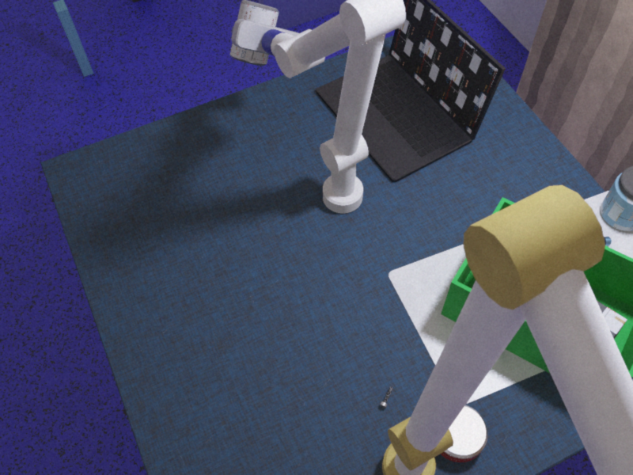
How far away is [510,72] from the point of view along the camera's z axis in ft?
8.03

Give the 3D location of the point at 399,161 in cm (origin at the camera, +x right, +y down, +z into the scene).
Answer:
(17.0, -15.6, 135.0)

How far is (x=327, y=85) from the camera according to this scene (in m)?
1.47

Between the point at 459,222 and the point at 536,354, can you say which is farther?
the point at 459,222

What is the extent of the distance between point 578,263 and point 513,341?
2.379 ft

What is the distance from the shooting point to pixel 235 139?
1.40 m

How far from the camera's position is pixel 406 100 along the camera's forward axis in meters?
1.44

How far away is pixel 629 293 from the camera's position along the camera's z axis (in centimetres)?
115.5

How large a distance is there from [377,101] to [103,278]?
0.68 m

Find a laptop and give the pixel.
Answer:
[424,93]

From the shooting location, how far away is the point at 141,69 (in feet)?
8.16

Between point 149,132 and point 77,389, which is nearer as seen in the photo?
point 149,132

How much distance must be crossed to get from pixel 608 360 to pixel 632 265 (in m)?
0.75

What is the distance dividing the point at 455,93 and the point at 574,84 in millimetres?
587

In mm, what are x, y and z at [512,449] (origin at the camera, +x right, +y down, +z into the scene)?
(311, 336, 1052)

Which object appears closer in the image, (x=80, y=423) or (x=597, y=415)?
(x=597, y=415)

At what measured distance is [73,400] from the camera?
1.81m

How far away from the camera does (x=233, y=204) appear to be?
131.4 cm
